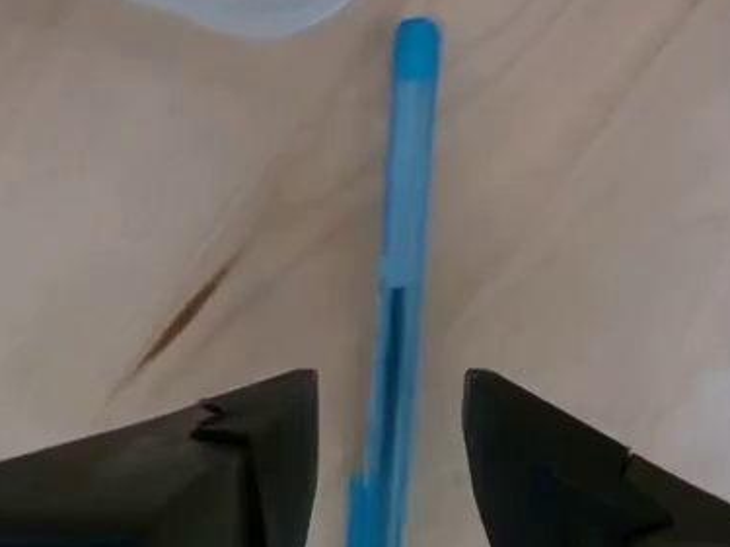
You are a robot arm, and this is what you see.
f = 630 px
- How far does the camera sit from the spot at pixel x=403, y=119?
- 115 mm
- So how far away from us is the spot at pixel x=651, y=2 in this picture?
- 122 mm
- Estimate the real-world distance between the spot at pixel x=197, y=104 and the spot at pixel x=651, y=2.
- 86 mm
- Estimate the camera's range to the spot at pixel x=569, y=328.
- 127 mm
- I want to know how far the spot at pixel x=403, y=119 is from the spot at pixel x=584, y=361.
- 59 mm
